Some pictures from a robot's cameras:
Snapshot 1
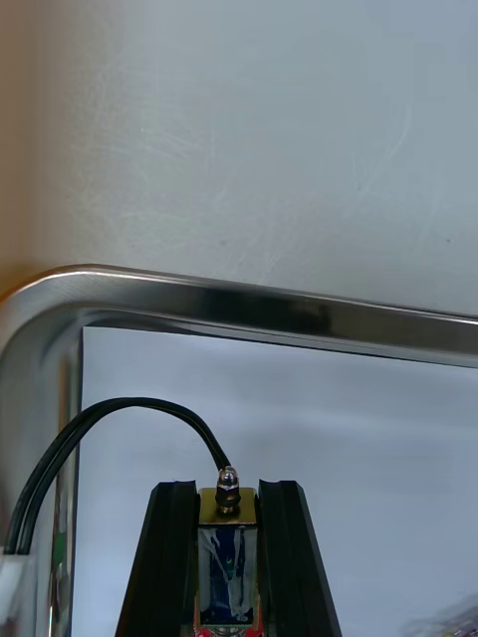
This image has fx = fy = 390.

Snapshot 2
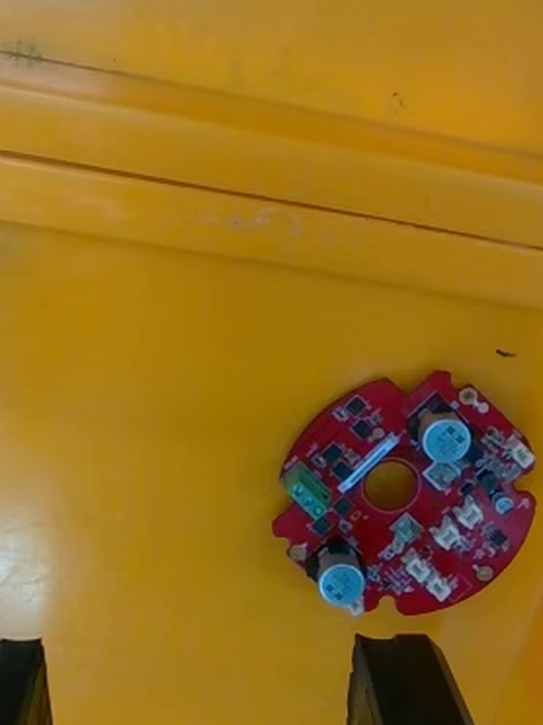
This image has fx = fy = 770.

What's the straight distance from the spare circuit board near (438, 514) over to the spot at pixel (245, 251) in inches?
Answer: Roughly 6 inches in a straight line.
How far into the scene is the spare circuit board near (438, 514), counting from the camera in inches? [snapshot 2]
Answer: The depth is 11 inches.
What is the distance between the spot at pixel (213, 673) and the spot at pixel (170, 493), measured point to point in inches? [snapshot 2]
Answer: Just about 3 inches.
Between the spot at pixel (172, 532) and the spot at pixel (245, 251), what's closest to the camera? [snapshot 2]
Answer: The spot at pixel (245, 251) is nearer.
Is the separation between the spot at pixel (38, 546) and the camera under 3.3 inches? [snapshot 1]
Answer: no
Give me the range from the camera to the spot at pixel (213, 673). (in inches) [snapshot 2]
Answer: It's about 12 inches away.
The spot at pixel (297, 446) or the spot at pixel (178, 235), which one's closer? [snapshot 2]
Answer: Closer: the spot at pixel (178, 235)
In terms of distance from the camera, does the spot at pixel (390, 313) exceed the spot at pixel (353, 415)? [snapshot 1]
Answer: no
